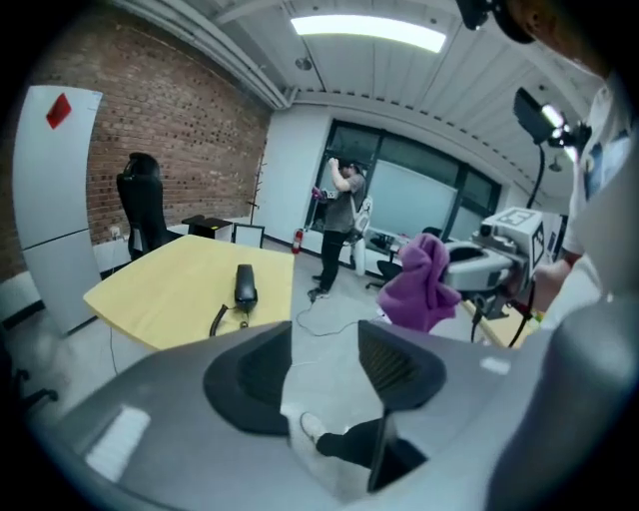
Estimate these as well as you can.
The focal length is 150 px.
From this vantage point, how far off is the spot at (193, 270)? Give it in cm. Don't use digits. forty-one centimetres
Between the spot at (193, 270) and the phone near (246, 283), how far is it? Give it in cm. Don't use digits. twenty-four centimetres
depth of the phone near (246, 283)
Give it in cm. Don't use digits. thirty-five centimetres
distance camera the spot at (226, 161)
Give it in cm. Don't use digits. one hundred seventy-nine centimetres
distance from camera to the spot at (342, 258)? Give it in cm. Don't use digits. two hundred sixty-three centimetres
